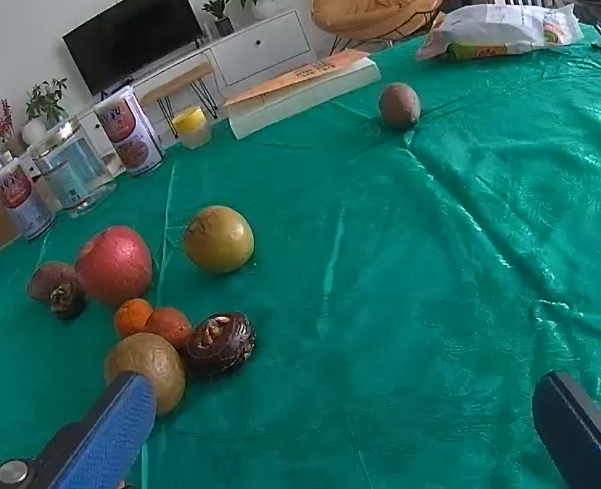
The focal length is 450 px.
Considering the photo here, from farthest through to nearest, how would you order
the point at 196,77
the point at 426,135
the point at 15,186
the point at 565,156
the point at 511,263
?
the point at 196,77 > the point at 15,186 > the point at 426,135 > the point at 565,156 > the point at 511,263

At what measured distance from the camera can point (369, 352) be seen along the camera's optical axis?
0.754 feet

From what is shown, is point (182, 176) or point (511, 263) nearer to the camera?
point (511, 263)

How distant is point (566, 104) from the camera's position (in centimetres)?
34.5

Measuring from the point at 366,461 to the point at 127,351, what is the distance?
144mm

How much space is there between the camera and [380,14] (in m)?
1.720

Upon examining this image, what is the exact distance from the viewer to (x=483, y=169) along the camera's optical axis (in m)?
0.314

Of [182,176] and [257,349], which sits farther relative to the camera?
[182,176]

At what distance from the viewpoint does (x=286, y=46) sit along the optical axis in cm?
270.9

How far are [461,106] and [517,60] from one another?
13.7 centimetres

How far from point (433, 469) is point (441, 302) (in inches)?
3.84

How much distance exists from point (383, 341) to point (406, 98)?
0.257 meters

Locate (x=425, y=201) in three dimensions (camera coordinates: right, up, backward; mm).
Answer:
(90, 31, -313)

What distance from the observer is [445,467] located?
0.539 feet

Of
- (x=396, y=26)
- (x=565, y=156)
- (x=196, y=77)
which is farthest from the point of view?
(x=196, y=77)

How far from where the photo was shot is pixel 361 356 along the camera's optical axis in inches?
9.06

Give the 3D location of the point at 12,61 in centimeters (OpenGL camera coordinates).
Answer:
(-203.0, 125.1, -244.9)

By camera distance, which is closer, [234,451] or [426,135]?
[234,451]

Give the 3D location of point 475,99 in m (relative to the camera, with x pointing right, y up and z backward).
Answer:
(0.177, 0.150, -0.416)

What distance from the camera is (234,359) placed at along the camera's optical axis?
24.9 centimetres

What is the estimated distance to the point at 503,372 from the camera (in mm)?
187

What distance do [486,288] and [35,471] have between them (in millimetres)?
225

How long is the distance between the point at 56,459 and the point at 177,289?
0.282 metres
